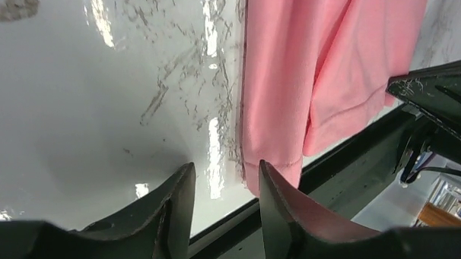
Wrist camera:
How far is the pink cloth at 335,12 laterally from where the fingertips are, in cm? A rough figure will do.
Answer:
right: 6 centimetres
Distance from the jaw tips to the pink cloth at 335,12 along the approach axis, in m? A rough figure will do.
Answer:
around 0.07 metres
